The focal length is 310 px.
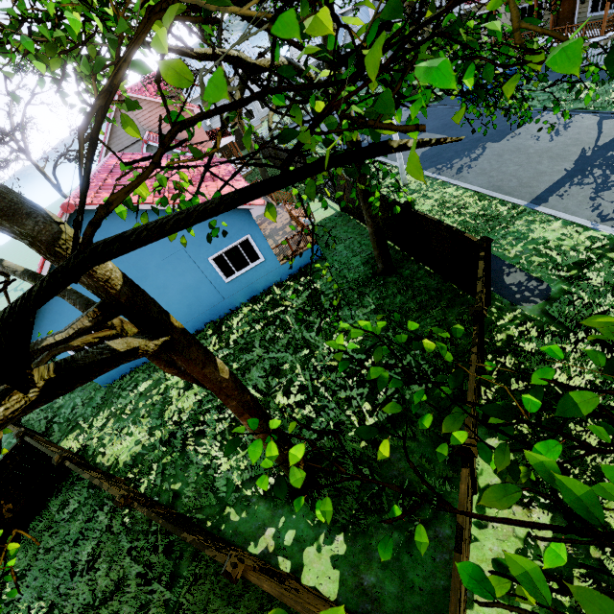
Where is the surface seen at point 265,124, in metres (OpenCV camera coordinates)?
(-5.71, -25.02, 42.03)

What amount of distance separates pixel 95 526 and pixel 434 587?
9624 millimetres

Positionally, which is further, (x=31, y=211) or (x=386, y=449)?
(x=31, y=211)

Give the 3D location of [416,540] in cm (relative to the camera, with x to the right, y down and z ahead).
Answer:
(54, 114, 150)

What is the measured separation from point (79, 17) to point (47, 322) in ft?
41.2

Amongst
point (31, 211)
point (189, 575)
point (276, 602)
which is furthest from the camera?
point (189, 575)

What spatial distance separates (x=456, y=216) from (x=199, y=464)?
44.5ft

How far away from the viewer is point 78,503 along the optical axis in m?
10.4

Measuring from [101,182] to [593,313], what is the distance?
16.7 metres

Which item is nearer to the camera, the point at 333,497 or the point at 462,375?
the point at 462,375

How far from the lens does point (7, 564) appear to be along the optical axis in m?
3.68

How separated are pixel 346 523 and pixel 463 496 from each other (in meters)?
3.58

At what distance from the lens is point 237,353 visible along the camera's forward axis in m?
12.6

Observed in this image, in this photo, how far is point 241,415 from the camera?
210 inches

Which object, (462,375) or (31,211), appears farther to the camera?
(31,211)

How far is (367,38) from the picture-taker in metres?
1.54

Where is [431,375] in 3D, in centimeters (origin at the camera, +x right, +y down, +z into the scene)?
(345, 190, 852)

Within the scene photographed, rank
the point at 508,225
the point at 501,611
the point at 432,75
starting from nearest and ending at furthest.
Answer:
the point at 432,75 < the point at 501,611 < the point at 508,225

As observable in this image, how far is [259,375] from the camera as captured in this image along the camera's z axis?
11047 millimetres

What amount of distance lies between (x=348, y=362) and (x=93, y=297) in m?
13.2

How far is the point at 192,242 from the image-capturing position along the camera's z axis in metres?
12.2

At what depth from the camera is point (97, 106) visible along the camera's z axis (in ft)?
4.20

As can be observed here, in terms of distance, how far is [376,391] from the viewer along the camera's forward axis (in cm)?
923
